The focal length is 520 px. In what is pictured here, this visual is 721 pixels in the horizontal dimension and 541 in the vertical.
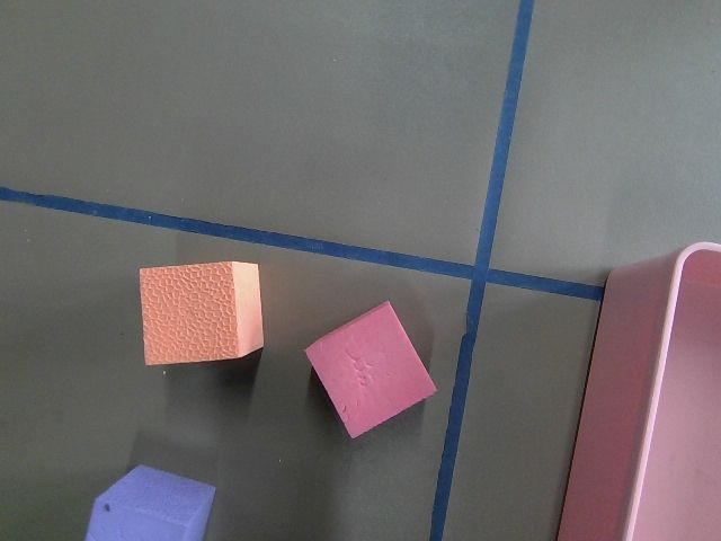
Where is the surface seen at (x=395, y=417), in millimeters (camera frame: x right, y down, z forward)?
(25, 107, 375)

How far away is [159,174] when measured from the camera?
385mm

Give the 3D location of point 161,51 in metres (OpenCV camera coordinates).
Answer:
(-0.149, -0.161, 0.386)

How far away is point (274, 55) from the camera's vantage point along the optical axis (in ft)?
1.254

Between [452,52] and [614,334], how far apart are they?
0.225 metres

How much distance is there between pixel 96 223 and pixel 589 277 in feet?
1.186

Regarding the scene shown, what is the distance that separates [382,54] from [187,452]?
0.323m

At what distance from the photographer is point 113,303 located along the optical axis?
38.5 cm

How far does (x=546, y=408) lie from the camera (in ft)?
1.214

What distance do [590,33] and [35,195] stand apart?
42.4cm

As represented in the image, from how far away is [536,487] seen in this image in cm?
37.0

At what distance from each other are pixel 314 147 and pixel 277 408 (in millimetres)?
192

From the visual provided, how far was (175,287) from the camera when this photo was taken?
32.2 centimetres

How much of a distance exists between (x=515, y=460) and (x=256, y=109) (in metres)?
0.315

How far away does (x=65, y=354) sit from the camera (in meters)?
0.387

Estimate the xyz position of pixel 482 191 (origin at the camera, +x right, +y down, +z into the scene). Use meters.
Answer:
(0.087, -0.056, 0.374)

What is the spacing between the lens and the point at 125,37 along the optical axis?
388mm

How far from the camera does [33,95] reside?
1.280 ft
